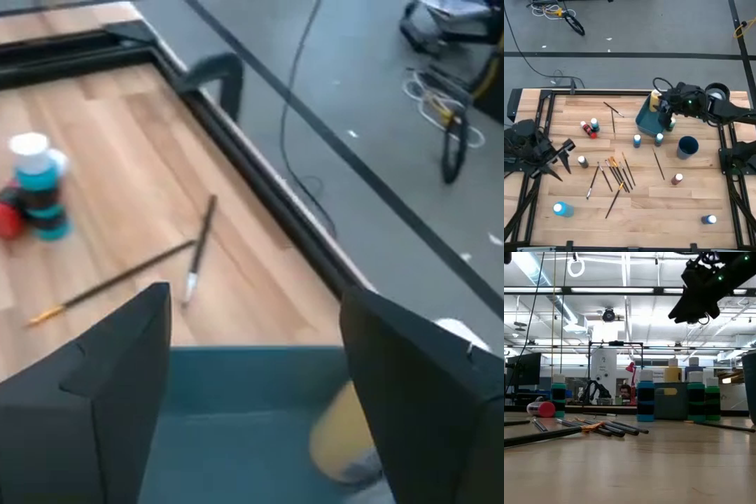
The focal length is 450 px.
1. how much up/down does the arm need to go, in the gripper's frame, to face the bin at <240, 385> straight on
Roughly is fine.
0.14m down
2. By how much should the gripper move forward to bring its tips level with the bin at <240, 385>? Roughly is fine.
0.16m
